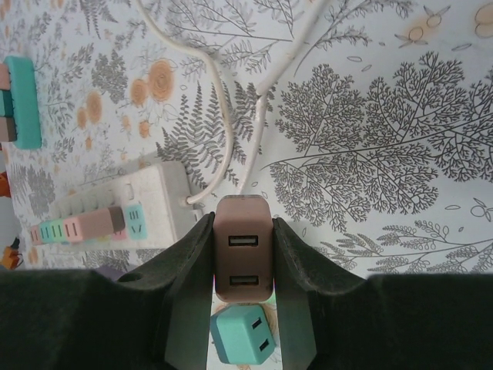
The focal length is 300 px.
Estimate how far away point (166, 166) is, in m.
0.273
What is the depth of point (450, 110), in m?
0.154
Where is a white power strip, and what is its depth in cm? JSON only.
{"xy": [151, 196], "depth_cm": 28.1}
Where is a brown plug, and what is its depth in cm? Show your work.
Pixel: (243, 227)
Opposite edges: (243, 196), (243, 301)
Size in pixels = 301 - 196 = 105 px
Actual size ≈ 4.7 cm
Distance = focal length × actual size / size in pixels = 300 × 4.7 / 105 = 13.4 cm
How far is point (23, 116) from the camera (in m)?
0.507
